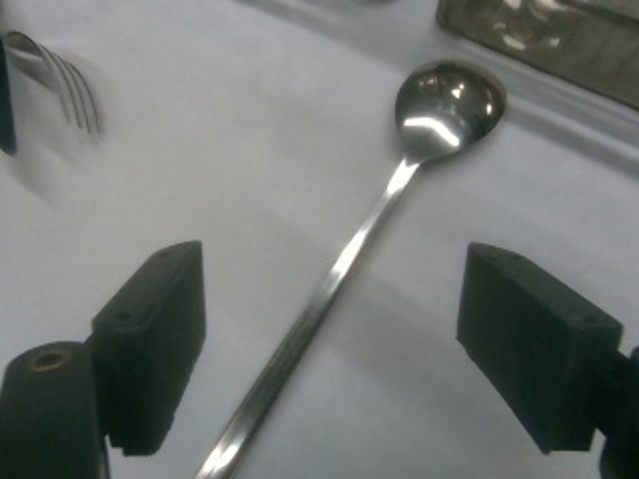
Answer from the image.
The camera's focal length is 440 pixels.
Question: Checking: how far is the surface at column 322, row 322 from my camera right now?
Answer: 5.6in.

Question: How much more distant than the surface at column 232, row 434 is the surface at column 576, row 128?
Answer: 1.1in.

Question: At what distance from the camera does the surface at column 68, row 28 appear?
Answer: 7.7in.

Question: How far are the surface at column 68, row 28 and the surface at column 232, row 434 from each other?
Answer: 7.6in.

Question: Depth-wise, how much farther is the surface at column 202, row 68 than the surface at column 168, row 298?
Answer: 4.2in.

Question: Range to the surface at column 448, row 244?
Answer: 5.9in.

